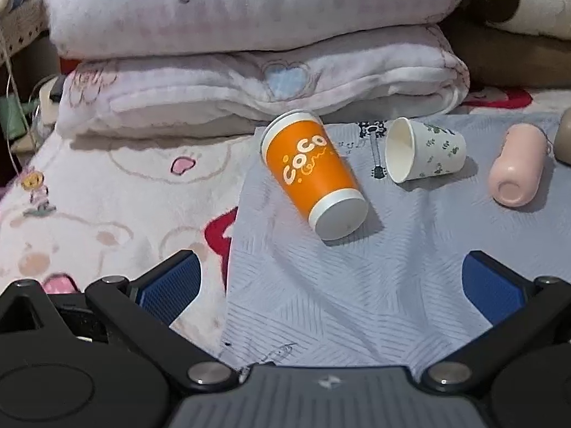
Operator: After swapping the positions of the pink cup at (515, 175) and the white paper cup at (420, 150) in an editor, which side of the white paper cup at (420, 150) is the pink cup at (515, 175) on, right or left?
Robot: Left.
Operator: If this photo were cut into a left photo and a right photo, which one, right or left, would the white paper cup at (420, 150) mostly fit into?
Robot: Right.
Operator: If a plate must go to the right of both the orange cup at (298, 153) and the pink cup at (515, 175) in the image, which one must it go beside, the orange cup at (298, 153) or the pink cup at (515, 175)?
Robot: The pink cup.
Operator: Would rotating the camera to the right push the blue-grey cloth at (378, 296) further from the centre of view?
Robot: No.
